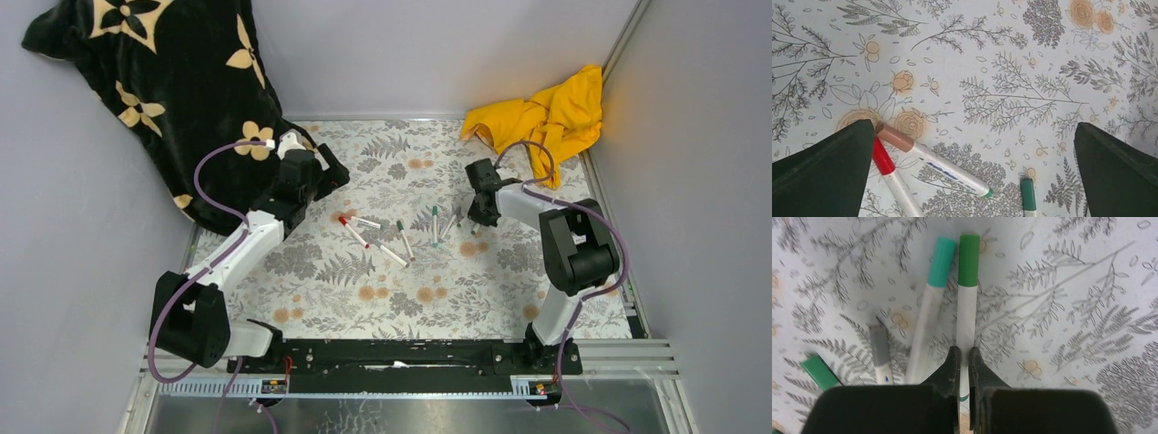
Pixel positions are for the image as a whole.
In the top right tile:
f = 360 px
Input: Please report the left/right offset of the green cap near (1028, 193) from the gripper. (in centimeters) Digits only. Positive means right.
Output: +5
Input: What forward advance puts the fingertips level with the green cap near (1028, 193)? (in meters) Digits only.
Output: 0.06
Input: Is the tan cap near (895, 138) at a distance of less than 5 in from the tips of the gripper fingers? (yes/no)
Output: No.
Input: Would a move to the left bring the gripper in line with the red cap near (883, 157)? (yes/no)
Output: Yes.
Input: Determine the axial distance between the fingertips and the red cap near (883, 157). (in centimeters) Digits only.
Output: 6
